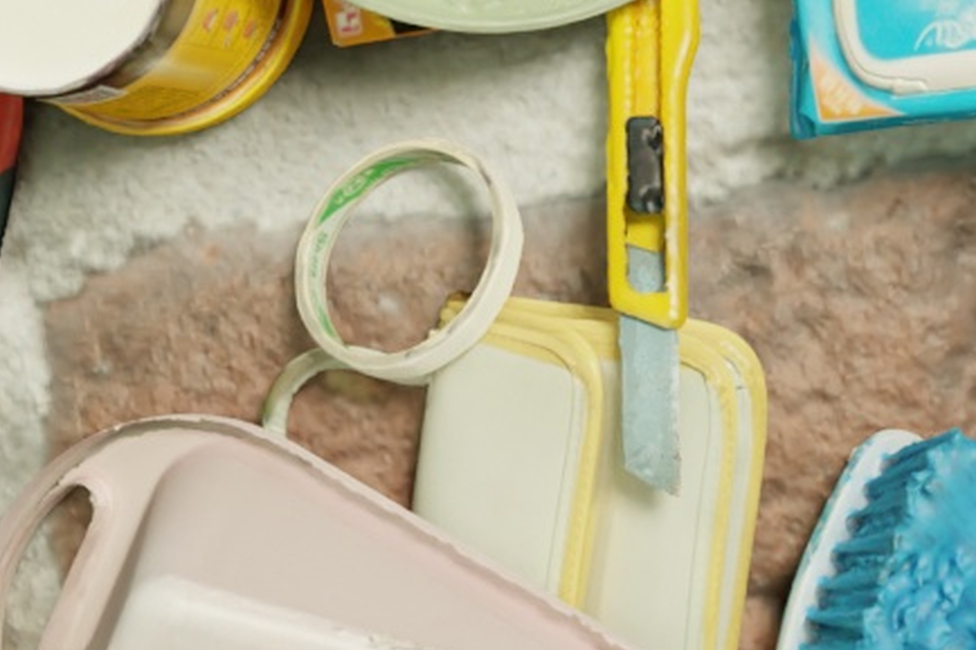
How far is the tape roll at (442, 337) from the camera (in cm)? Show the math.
Endpoints: (412, 139), (412, 385)
Actual size ≈ 8.5 cm
Size in the image = 385 − 139 = 246 px
Focal length ≈ 2060 px
Distance from the camera = focal length × actual size ÷ size in the image = 2060 × 8.5 ÷ 246 = 71.2 cm
